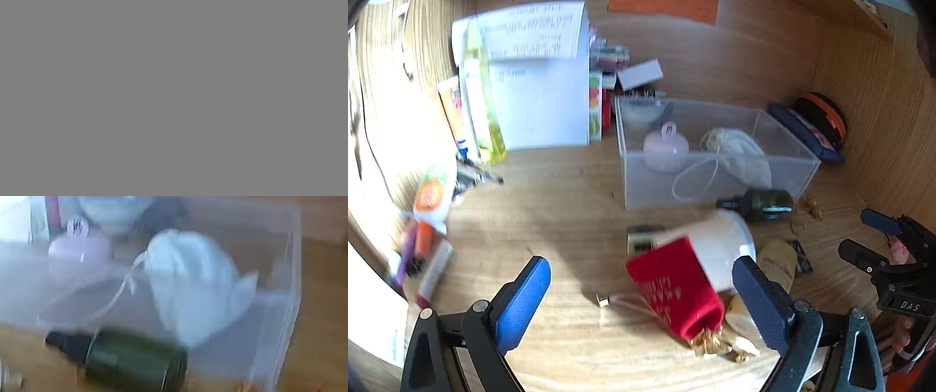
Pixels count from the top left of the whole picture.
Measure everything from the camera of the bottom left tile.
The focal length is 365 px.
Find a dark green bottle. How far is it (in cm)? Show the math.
Location: (134, 365)
Edge pixels: (106, 389), (124, 331)
Span in pixels = sqrt((124 - 106)^2 + (389 - 331)^2) = 61 px
Physical span ≈ 3.6 cm
Depth = focal length * physical span / span in pixels = 365 * 3.6 / 61 = 21.5 cm
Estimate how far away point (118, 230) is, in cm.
39.6
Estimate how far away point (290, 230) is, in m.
0.308
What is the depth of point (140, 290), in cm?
20.9
